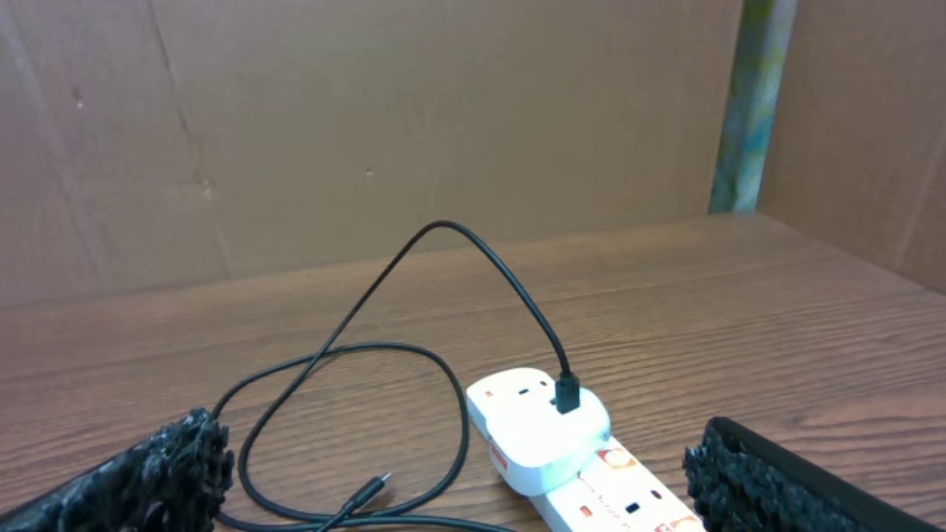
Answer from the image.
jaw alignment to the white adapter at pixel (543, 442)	4 cm right / 13 cm down
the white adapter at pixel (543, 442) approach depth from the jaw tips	13 cm
